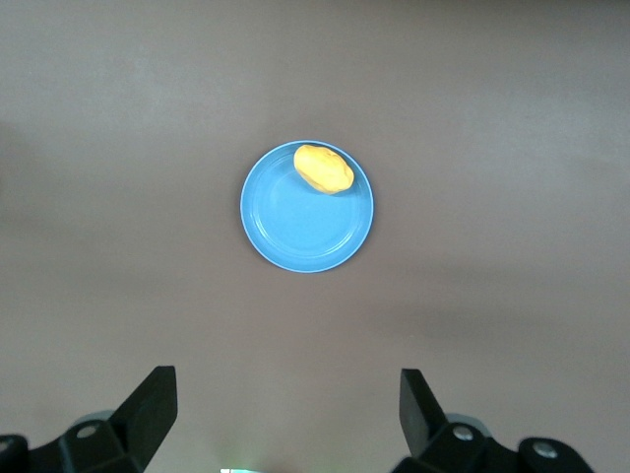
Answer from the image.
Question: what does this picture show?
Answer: a yellow, lumpy oval object sits on a round dish on a plain surface, with two dark gripper fingers at the bottom.

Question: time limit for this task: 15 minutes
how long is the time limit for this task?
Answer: the time limit is 15 minutes.

Question: How much distance separates the camera from the plate at (296, 231)? [cm] Answer in a sentence.
Answer: From the viewpoint of this photo, the plate at (296, 231) is 59.8cm away.

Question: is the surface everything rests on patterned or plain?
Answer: plain, with faint shading

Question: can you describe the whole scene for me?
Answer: a blue plate with a yellow lemon-like item on it sits on a greyish-beige surface. two black gripper fingers reach in from the bottom corners, and a small bright sliver of something shows at the bottom edge. the rest of the surface is empty.

